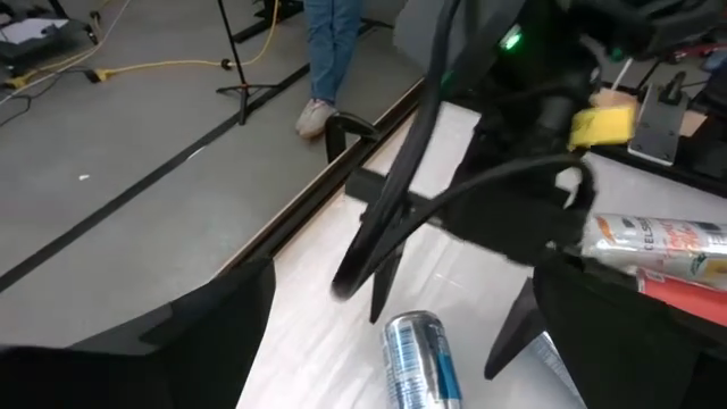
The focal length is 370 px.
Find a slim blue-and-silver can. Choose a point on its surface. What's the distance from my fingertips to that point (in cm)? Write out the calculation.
Where the fingertips would meet: at (400, 272), depth ≈ 11.0 cm
Slim blue-and-silver can: at (423, 382), depth ≈ 24.9 cm
Ahead = object depth - fingertip depth = 24.9 - 11.0 = 13.9 cm
Right of the fingertips ≈ 2.8 cm
Down from the fingertips ≈ 9.9 cm
Straight-line distance = sqrt(ahead^2 + right^2 + down^2) = sqrt(13.9^2 + 2.8^2 + 9.9^2) = 17.3 cm
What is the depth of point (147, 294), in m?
1.24
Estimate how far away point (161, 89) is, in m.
2.08
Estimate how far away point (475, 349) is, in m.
0.31
